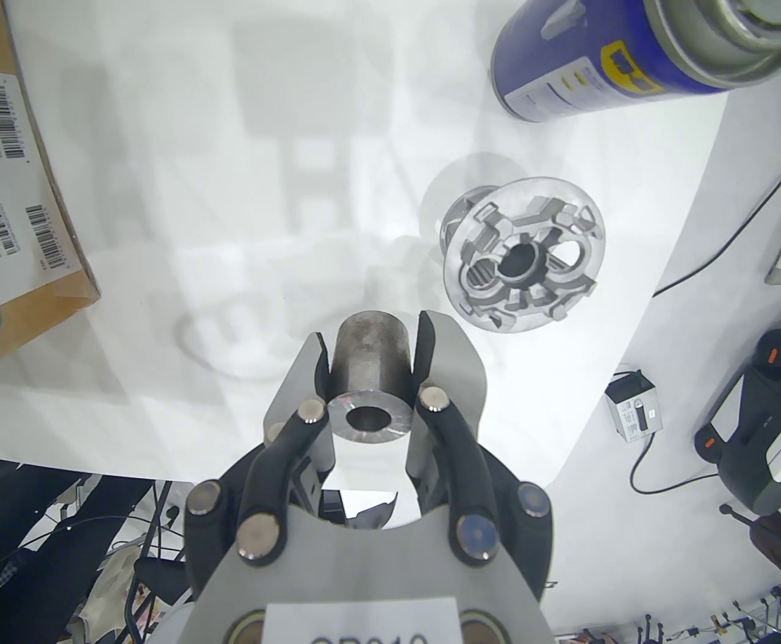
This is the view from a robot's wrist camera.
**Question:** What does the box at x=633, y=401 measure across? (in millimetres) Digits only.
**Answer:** 133

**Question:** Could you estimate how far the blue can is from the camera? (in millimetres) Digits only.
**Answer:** 68

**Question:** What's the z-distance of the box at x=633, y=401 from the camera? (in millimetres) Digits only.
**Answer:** 810

